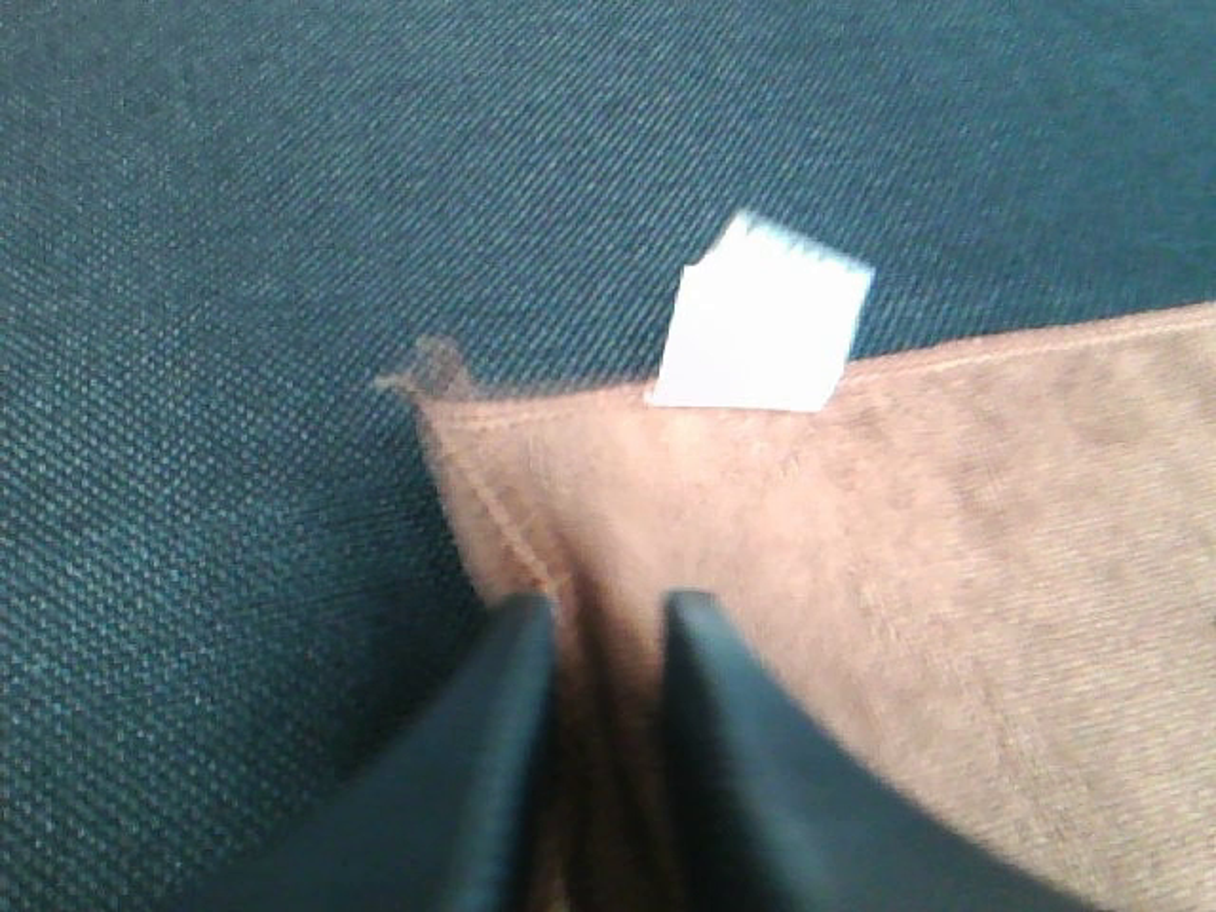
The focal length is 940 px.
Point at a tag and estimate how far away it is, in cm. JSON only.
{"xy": [760, 314], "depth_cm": 17.7}
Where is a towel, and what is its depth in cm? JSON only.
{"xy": [914, 551], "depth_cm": 15.2}
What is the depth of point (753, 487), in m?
0.153
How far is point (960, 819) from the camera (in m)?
0.132
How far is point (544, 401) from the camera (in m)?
0.157
